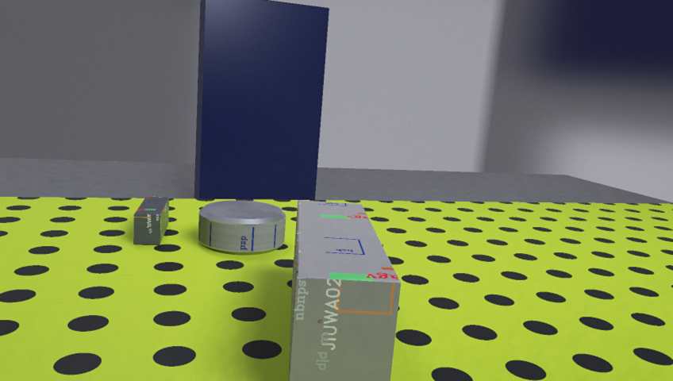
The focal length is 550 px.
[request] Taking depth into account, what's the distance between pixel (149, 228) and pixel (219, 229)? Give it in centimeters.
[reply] 6.8
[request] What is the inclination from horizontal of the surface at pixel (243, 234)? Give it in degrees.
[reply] 90
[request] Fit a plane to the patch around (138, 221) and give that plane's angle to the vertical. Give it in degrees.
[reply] 0
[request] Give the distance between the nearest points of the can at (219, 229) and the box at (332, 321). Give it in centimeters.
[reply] 8.0
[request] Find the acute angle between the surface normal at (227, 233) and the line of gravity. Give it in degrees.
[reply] 90
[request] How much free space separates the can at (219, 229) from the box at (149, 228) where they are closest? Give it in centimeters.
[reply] 3.4
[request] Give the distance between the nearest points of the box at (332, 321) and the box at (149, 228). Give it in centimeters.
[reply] 15.3
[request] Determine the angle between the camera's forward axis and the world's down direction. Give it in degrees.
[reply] 79
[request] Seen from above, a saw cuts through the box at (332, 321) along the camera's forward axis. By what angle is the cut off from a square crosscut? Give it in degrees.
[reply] 86
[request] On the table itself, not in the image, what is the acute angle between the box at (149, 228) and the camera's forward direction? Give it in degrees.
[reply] 12
